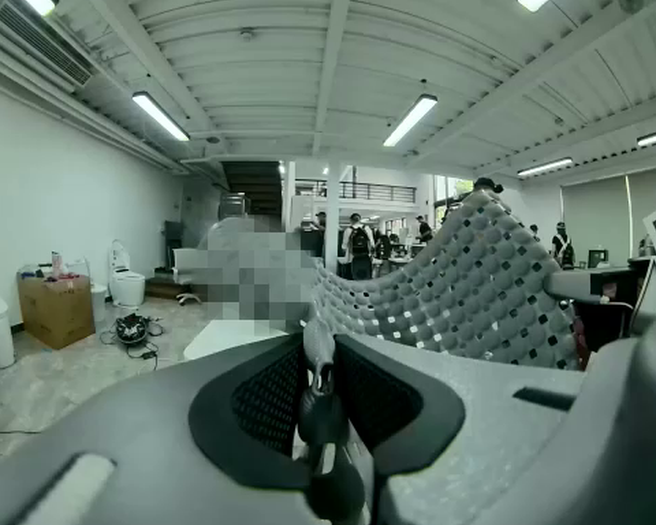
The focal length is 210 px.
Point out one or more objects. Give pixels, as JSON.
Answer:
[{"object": "mat", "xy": [462, 291]}]

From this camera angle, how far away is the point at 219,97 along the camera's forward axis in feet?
6.168

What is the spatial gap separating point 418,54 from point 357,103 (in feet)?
3.320

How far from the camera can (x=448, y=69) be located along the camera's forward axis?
1.327 metres

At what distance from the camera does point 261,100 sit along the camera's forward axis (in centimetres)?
202.5

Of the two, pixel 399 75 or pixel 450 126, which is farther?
pixel 450 126

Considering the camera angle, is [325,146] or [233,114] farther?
[325,146]

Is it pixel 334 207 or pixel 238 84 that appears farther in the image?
pixel 334 207

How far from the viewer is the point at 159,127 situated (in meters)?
2.241

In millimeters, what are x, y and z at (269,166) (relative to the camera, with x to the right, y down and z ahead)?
(-1239, -2030, 3966)

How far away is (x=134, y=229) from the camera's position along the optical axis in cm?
282.1

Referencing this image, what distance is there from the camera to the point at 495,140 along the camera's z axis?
8.218ft

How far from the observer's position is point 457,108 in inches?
76.62

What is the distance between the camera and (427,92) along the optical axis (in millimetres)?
1742

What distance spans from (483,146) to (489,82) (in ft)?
6.026

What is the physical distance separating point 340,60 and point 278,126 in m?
1.572

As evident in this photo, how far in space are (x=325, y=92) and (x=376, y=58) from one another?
0.626m

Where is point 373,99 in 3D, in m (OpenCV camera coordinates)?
(0.570, -1.956, 2.000)
